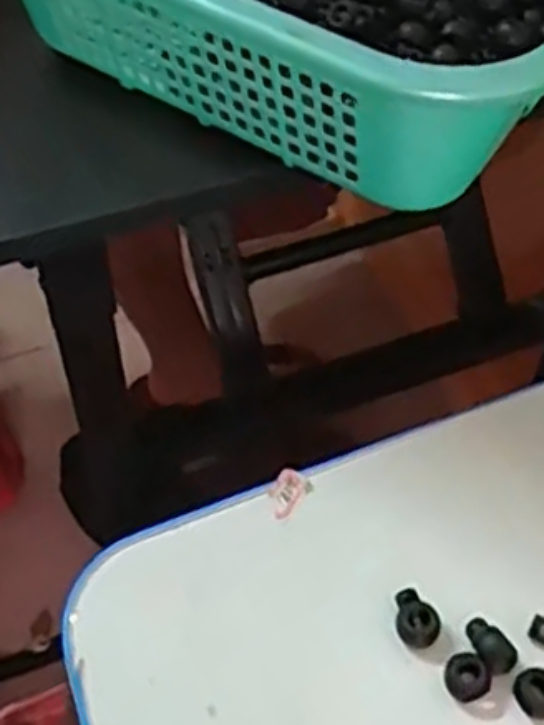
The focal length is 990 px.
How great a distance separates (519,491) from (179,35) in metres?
0.251

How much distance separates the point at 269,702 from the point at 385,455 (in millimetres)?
120

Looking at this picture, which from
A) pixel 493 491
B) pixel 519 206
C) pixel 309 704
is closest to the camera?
pixel 309 704

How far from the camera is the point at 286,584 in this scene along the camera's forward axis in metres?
0.433

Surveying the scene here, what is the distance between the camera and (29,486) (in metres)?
1.198

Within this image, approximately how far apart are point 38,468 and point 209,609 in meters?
0.827

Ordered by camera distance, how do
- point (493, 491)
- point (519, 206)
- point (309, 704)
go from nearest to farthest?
1. point (309, 704)
2. point (493, 491)
3. point (519, 206)

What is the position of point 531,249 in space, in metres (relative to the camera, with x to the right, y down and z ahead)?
(0.172, -0.075, 0.650)

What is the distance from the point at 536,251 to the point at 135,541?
348 mm

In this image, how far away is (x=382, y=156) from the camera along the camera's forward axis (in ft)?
1.270

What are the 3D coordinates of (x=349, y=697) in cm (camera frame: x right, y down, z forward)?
(3.0, 13.1, 40.8)

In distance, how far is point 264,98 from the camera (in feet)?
1.309

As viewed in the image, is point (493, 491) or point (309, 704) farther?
point (493, 491)

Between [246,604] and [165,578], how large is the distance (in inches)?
1.45

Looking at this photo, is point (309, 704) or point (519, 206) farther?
point (519, 206)

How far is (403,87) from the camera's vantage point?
33.0 cm

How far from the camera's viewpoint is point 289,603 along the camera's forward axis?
1.406 feet

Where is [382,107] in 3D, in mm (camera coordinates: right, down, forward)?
(40, -93, 350)

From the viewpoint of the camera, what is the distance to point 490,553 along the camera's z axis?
438mm

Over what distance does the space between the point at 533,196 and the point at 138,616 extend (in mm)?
368

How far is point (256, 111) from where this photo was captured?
0.414 m

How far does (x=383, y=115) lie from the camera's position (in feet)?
1.159

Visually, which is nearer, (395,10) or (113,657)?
(113,657)
